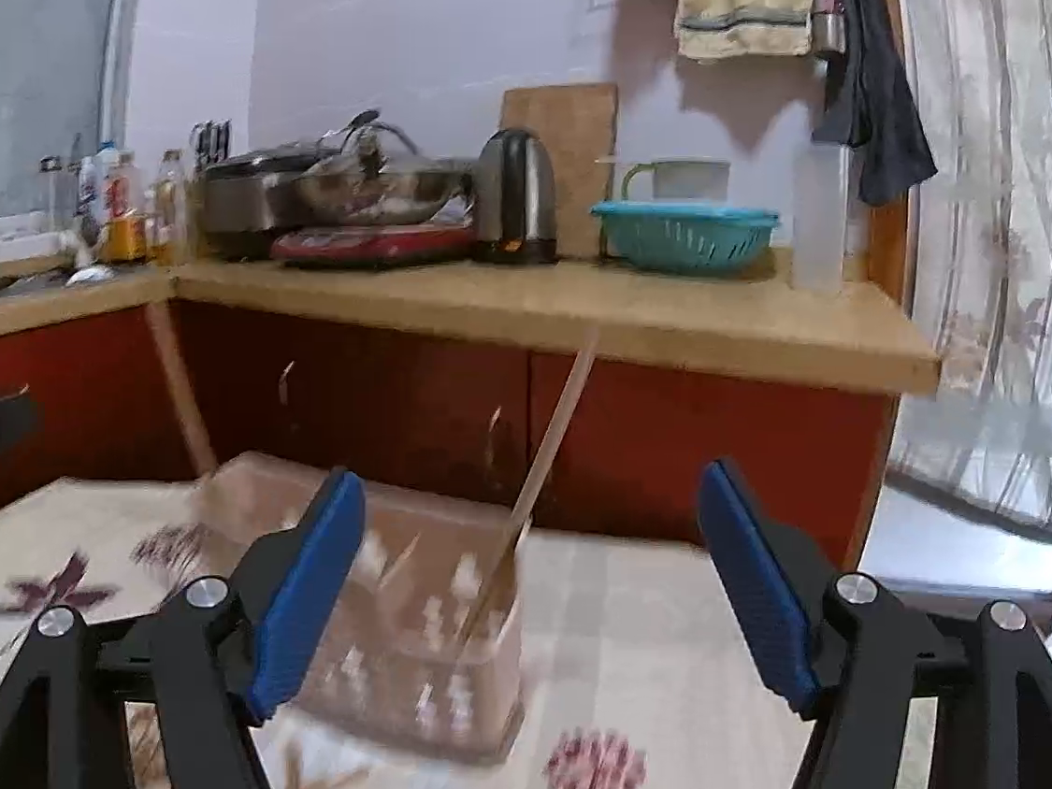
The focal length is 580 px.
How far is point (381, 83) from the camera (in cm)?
131.4
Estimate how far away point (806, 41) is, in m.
0.817
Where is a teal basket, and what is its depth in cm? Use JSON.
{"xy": [666, 236], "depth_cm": 81.2}
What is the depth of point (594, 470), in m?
0.597
